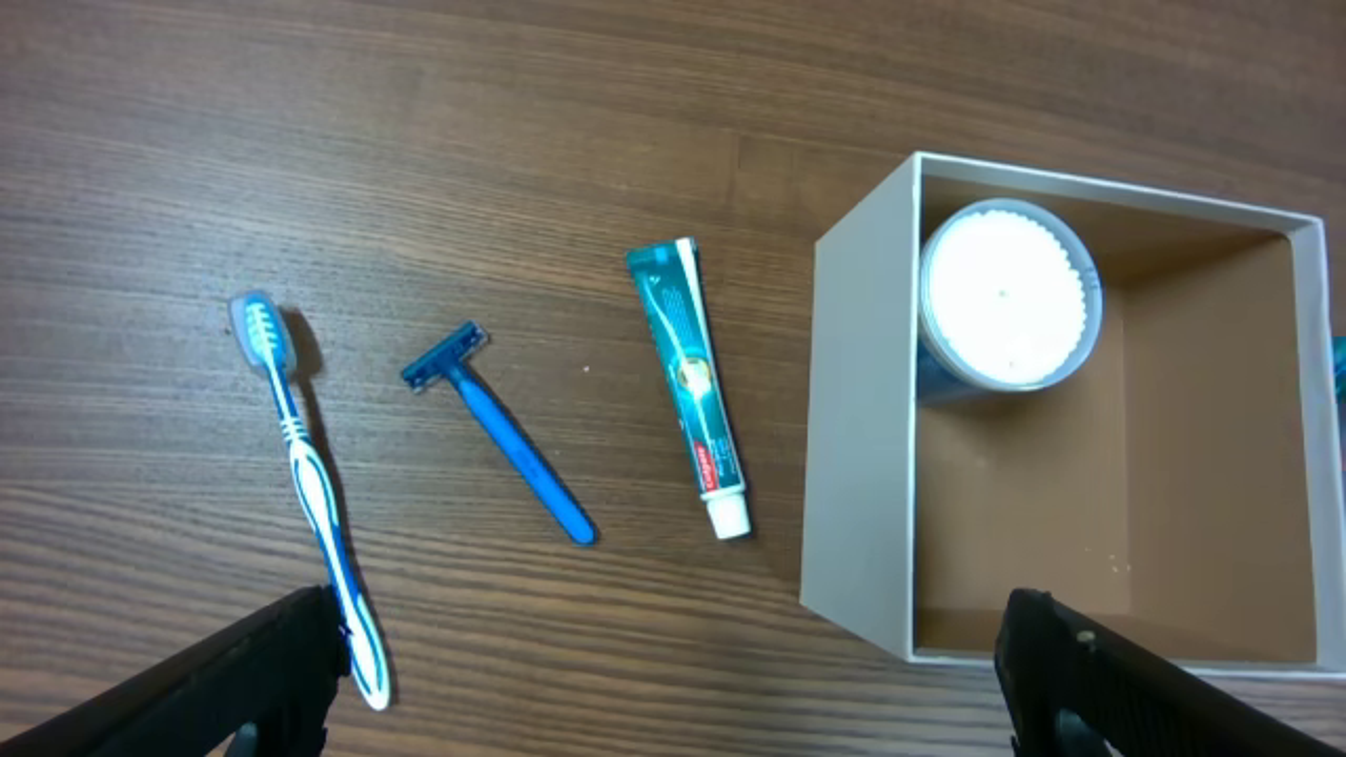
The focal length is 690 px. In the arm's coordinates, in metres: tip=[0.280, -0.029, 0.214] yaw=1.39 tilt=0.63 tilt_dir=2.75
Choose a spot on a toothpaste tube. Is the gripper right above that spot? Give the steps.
Toothpaste tube: at (661, 263)
Spot straight below the gripper: (596, 529)
Error right in the image ≈ 0.028 m
Error up in the image ≈ 0.126 m
Image right, in the arm's axes = (cos(yaw), sin(yaw)) = (cos(1.39), sin(1.39)) = (0.180, 0.984)
Image up, in the arm's axes = (-sin(yaw), cos(yaw)) = (-0.984, 0.180)
Move = error right × image right + error up × image up = 0.028 × (0.180, 0.984) + 0.126 × (-0.984, 0.180) = (-0.119, 0.050) m
Goal = tip + move = (0.280, -0.029) + (-0.119, 0.050) = (0.161, 0.021) m
Distance to move = √((-0.119)² + 0.050²) = 0.129 m
Lined up (within 0.02 m)? 0.129 ≥ 0.02, so no
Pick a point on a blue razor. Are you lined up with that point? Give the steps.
Blue razor: at (442, 360)
Spot straight below the gripper: (596, 529)
Error right in the image ≈ -0.070 m
Error up in the image ≈ 0.074 m
Image right, in the arm's axes = (cos(yaw), sin(yaw)) = (cos(1.39), sin(1.39)) = (0.180, 0.984)
Image up, in the arm's axes = (-sin(yaw), cos(yaw)) = (-0.984, 0.180)
Move = error right × image right + error up × image up = -0.070 × (0.180, 0.984) + 0.074 × (-0.984, 0.180) = (-0.085, -0.056) m
Goal = tip + move = (0.280, -0.029) + (-0.085, -0.056) = (0.195, -0.085) m
Distance to move = √((-0.085)² + (-0.056)²) = 0.102 m
Lined up (within 0.02 m)? 0.102 ≥ 0.02, so no
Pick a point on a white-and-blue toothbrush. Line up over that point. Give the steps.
White-and-blue toothbrush: at (259, 326)
Spot straight below the gripper: (596, 529)
Error right in the image ≈ -0.144 m
Error up in the image ≈ 0.082 m
Image right, in the arm's axes = (cos(yaw), sin(yaw)) = (cos(1.39), sin(1.39)) = (0.180, 0.984)
Image up, in the arm's axes = (-sin(yaw), cos(yaw)) = (-0.984, 0.180)
Move = error right × image right + error up × image up = -0.144 × (0.180, 0.984) + 0.082 × (-0.984, 0.180) = (-0.107, -0.127) m
Goal = tip + move = (0.280, -0.029) + (-0.107, -0.127) = (0.173, -0.156) m
Distance to move = √((-0.107)² + (-0.127)²) = 0.166 m
Lined up to begin with (within 0.02 m)? 0.166 ≥ 0.02, so no
